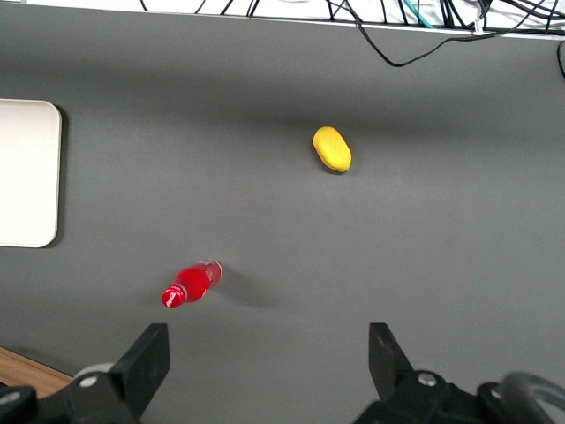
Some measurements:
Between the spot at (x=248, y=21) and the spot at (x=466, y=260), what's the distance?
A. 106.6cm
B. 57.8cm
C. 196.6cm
B.
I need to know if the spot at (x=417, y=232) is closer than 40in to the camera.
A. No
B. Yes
B.
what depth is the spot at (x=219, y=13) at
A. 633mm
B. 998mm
A.
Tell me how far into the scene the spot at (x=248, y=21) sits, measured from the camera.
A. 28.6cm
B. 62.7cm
B.
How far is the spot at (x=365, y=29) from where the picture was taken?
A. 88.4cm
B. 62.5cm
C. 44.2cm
B.
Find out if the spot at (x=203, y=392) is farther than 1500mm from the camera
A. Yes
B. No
B.
